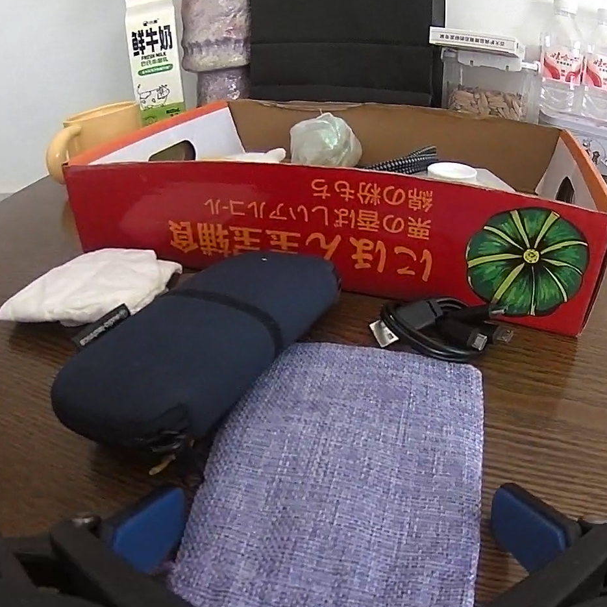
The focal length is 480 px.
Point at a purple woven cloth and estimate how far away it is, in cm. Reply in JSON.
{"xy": [337, 506], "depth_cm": 14.8}
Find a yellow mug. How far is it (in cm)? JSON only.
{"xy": [91, 128], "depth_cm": 42.8}
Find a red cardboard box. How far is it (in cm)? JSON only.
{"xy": [528, 251], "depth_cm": 21.1}
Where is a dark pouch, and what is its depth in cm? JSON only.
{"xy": [156, 383], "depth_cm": 15.3}
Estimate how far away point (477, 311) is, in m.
0.221
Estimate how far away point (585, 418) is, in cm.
19.1
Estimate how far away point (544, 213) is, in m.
0.196
